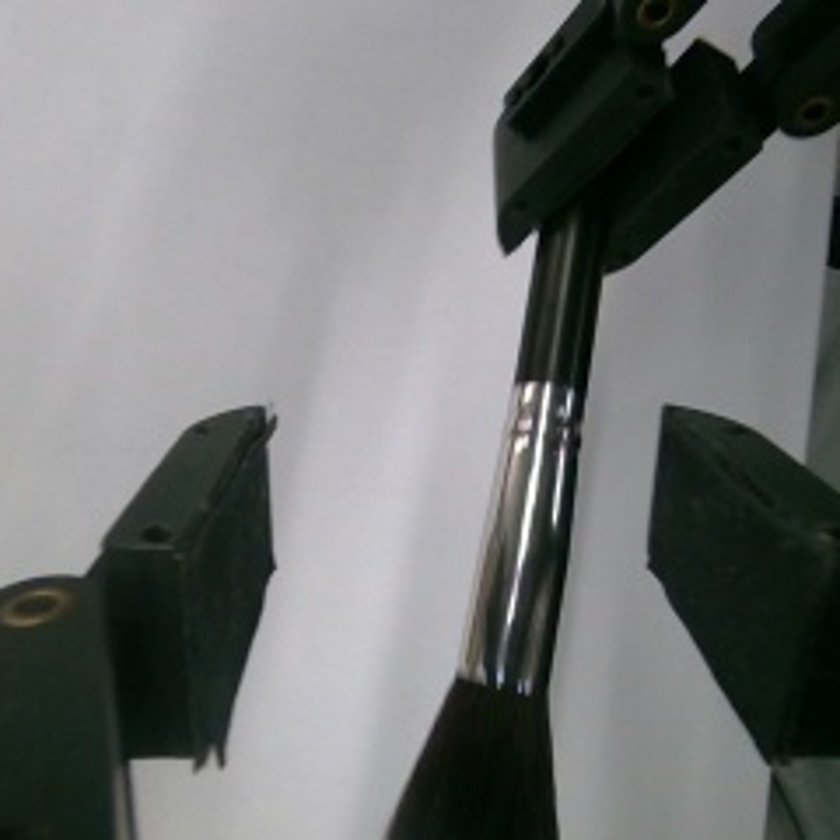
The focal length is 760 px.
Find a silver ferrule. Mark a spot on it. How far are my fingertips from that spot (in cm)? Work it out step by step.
Where the fingertips would meet: pixel (451, 471), depth ≈ 11.4 cm
Silver ferrule: pixel (526, 540), depth ≈ 11.3 cm
Forward = object depth - fingertip depth = 11.3 - 11.4 = -0.1 cm
Right of the fingertips ≈ 1.1 cm
Down from the fingertips ≈ 1.0 cm
Straight-line distance = sqrt(forward^2 + right^2 + down^2) = sqrt((-0.1)^2 + 1.1^2 + 1.0^2) = 1.5 cm
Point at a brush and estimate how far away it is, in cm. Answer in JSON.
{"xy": [481, 789], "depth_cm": 8.2}
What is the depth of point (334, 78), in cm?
24.9
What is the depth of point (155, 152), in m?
0.244
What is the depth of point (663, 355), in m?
0.225
